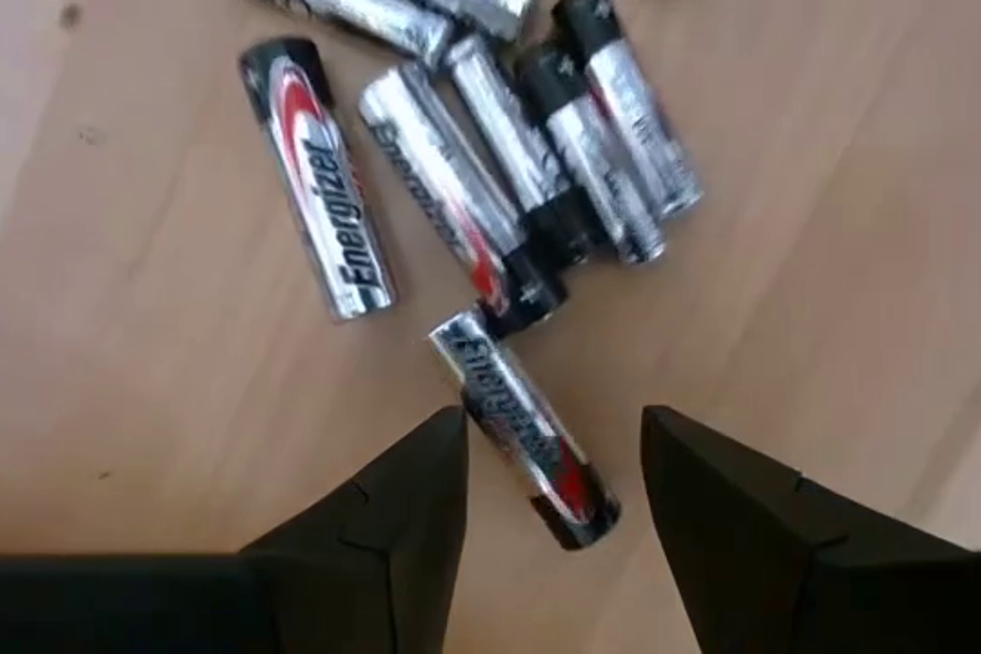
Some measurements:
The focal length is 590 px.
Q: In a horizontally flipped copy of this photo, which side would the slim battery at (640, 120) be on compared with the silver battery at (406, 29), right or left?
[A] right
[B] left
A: [B] left
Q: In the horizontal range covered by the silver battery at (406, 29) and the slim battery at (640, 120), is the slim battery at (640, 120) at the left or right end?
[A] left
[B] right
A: [B] right
